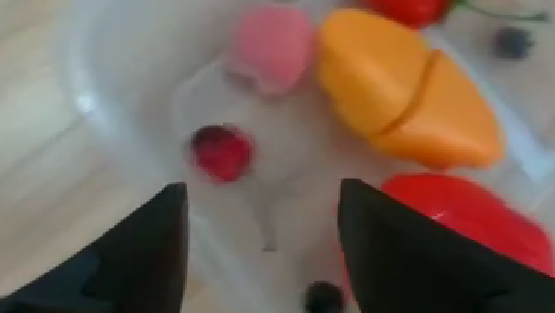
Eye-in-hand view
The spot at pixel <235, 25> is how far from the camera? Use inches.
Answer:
roughly 7.7 inches
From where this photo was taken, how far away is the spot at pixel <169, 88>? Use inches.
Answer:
roughly 7.3 inches
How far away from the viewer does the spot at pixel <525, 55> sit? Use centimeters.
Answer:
roughly 21.8 centimeters
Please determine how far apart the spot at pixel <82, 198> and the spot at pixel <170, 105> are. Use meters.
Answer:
roughly 0.047 meters
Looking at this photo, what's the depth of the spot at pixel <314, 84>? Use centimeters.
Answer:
roughly 19.9 centimeters
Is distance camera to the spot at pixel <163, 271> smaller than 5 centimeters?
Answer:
nope
